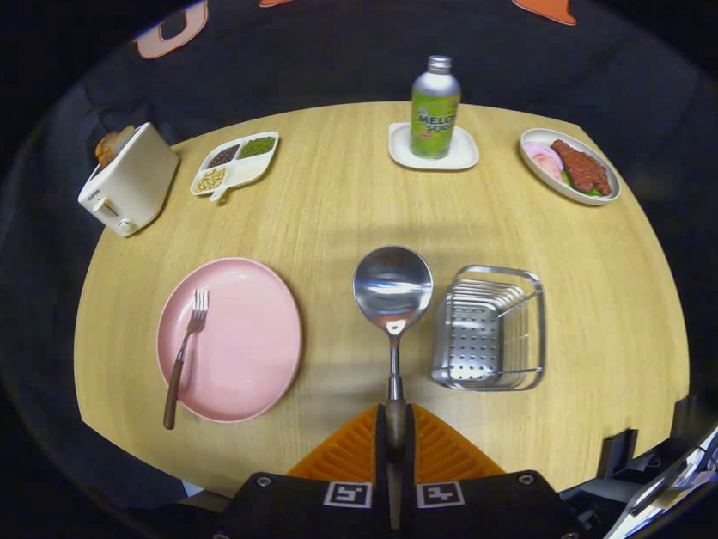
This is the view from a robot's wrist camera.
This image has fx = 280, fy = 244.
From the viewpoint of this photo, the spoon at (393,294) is 15 centimeters away.
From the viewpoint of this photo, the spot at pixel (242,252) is 37 centimeters away.
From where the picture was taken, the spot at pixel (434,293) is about 30 centimeters away.
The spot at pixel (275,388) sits 26 centimeters from the camera.
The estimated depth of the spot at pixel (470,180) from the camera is 38 centimeters.
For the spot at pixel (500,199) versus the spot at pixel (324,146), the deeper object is the spot at pixel (324,146).
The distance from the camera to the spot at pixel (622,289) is 26 centimeters.
